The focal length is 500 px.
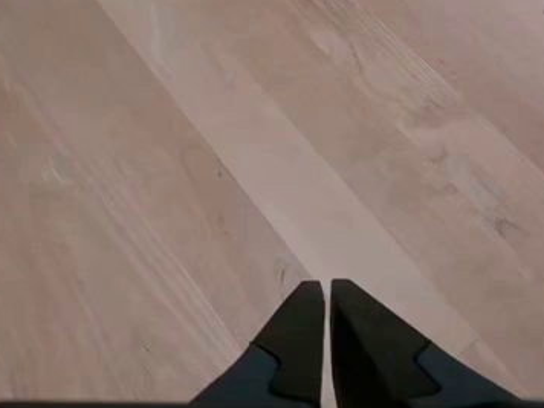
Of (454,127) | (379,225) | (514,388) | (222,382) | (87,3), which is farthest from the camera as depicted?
(87,3)

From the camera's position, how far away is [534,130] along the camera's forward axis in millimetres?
286

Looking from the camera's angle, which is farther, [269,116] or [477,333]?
[269,116]

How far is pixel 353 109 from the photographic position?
29.0cm

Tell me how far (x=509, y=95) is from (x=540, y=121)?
0.024m

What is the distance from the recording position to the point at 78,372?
0.733ft

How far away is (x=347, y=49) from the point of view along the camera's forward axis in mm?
309

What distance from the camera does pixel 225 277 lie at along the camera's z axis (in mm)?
244

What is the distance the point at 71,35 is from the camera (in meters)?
0.309

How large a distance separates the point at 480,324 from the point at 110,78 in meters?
0.244

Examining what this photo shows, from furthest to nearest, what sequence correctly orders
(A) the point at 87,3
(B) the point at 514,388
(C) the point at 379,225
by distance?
(A) the point at 87,3 > (C) the point at 379,225 > (B) the point at 514,388

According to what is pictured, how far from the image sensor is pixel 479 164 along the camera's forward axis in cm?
27.6

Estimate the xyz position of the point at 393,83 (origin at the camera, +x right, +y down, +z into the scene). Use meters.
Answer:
(0.073, -0.073, 0.299)

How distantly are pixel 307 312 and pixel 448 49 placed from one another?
0.901ft

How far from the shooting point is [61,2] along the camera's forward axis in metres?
0.321

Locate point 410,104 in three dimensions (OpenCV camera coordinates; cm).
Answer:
(8.2, -5.8, 29.2)

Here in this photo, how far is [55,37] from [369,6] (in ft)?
0.655

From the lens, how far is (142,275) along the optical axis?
0.244 metres

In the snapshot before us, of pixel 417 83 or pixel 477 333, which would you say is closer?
pixel 477 333

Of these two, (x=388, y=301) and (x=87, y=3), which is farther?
(x=87, y=3)

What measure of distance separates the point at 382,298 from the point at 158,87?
6.87 inches

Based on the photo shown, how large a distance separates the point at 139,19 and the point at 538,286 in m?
0.278

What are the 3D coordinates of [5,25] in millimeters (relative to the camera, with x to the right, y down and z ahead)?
(-166, -112, 312)
